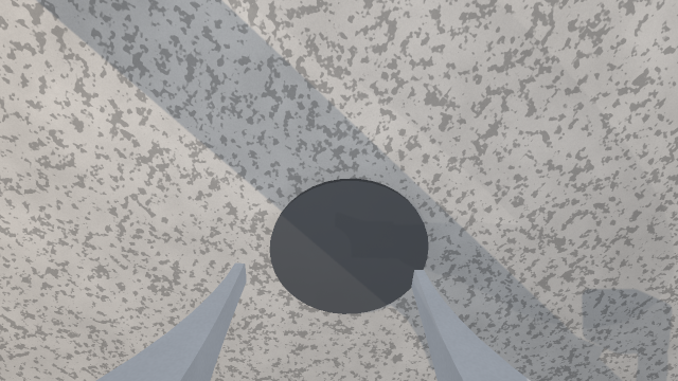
The camera is separated from the coaster at pixel (349, 246) by 8 in.
The camera is separated from the point at (561, 5) by 6 in.
The camera is separated from the point at (525, 364) by 10 in.
The camera is separated from the point at (275, 162) by 7 in.
The camera is separated from the point at (89, 110) by 7 in.
The camera is separated from the point at (558, 253) by 8 in.
The segment joining the point at (275, 162) and the coaster at pixel (349, 246) has a length of 3 in.
The real-world distance between the point at (89, 110) and the point at (525, 364) is approximately 14 in.
